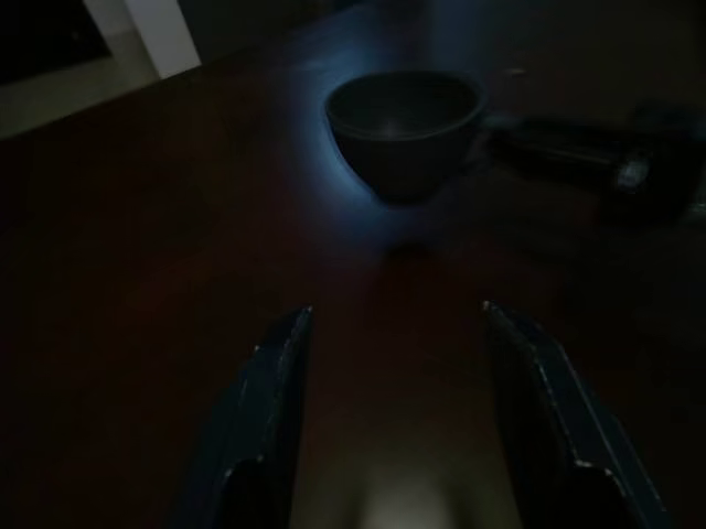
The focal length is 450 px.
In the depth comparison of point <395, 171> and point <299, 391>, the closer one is point <299, 391>.
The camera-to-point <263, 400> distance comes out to 0.074m.
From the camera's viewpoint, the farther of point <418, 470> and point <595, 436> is point <418, 470>.
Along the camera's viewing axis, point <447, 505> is 0.204m out.
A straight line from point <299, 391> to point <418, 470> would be 0.150m long.
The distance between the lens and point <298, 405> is 0.089m.
